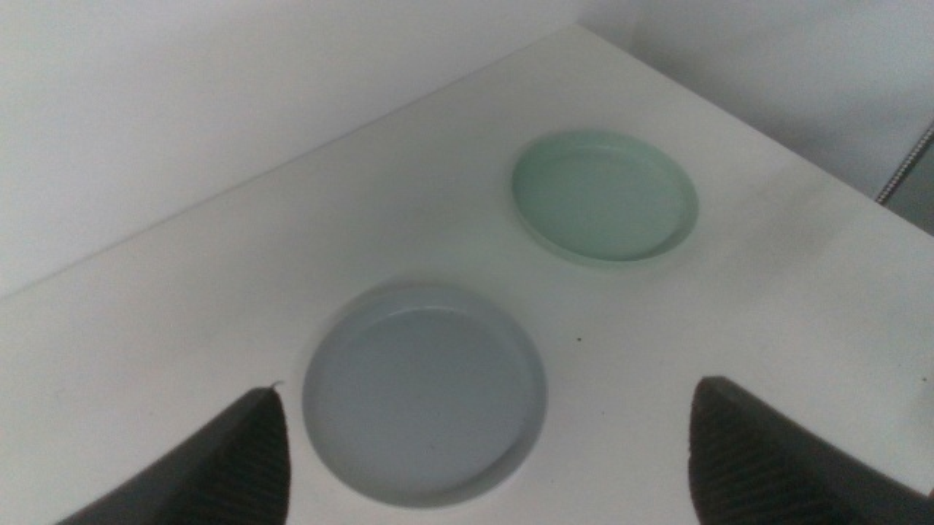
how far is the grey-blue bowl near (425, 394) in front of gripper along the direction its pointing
The grey-blue bowl near (425, 394) is 14.3 inches ahead.

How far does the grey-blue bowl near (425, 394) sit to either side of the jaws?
Roughly 1.5 inches left for the grey-blue bowl near (425, 394).

